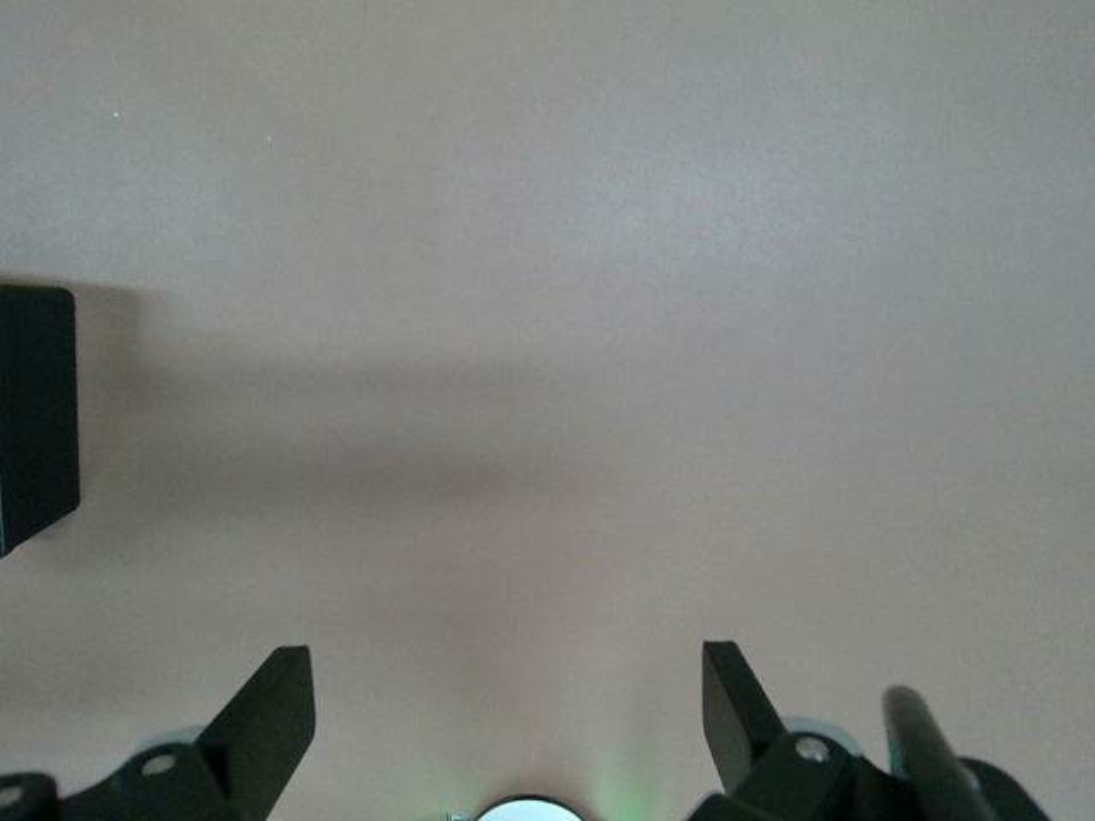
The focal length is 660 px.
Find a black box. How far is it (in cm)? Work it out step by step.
Pixel: (40, 437)
Edges: (40, 288), (40, 531)
Apparent size = 531 - 288 = 243 px
Actual size: about 22.0 cm
Distance from the camera = focal length * actual size / apparent size = 660 * 22.0 / 243 = 59.8 cm
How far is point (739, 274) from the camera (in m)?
0.591
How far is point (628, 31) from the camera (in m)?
0.553
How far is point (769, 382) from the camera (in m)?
0.610
